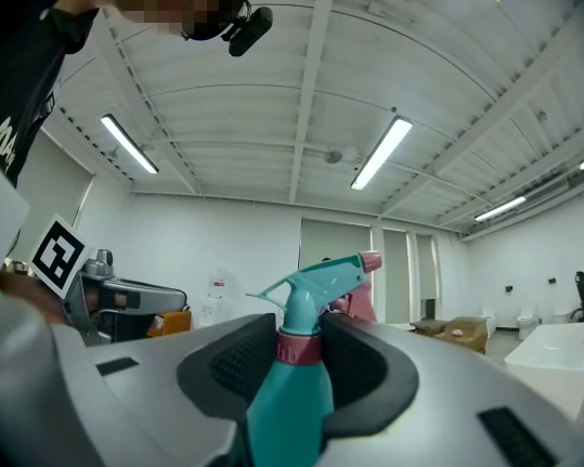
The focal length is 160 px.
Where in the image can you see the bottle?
(285, 417)

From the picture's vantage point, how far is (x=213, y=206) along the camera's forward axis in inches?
120.10

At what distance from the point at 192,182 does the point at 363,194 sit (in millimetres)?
3129

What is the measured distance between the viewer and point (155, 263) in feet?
8.57

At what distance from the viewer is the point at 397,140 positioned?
1242 mm

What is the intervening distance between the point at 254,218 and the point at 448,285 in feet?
14.97

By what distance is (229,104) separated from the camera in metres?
1.42

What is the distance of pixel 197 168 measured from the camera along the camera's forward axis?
2502 millimetres

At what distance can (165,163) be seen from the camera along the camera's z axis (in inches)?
92.25

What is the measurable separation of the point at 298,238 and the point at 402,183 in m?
2.04

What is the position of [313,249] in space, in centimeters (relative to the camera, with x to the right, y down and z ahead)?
(40.5, 30.5, 303.1)

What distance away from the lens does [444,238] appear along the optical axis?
313.5cm

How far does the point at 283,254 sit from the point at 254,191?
1.31m

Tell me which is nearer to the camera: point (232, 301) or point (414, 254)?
point (232, 301)

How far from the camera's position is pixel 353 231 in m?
3.21

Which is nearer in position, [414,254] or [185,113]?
[185,113]

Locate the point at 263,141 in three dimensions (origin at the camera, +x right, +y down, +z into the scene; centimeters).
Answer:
(-34.2, -108.9, 178.8)

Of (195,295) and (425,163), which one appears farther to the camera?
(195,295)
